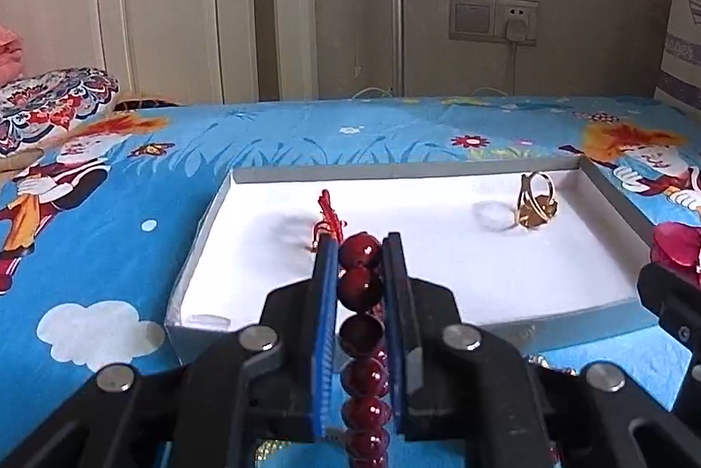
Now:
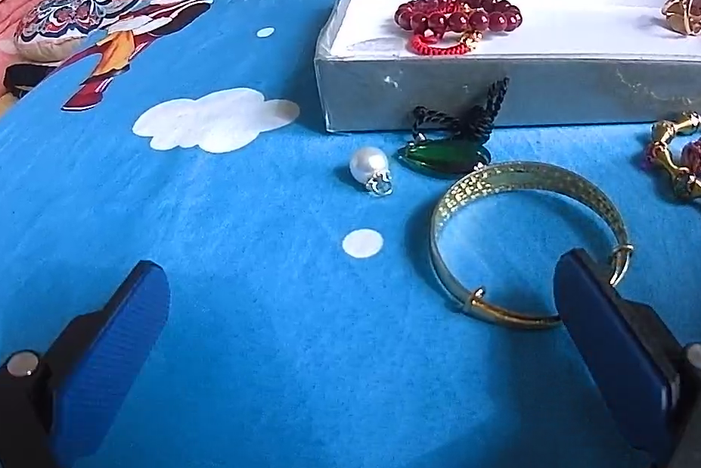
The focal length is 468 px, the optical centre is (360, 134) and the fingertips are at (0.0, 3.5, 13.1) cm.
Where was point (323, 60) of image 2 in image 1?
[171, 325]
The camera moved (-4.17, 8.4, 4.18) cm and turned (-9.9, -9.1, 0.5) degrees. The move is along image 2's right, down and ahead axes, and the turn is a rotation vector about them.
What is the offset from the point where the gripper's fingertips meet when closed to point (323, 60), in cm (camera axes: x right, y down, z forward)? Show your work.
Match in image 1: (171, 325)
Lens distortion: too large to triangulate
Depth ≈ 17.9 cm
Right of the camera = (x - centre x) × depth / focal length = (323 - 360) × 17.9 / 468 = -1.4 cm
Down from the camera = (y - centre y) × depth / focal length = (60 - 134) × 17.9 / 468 = -2.8 cm
From the fingertips = (right, down, depth) - fingertips = (-1.4, -2.8, 17.9) - (0.0, 3.5, 13.1) = (-1.4, -6.3, 4.8) cm
If I closed now, would that point be between the fingertips? no
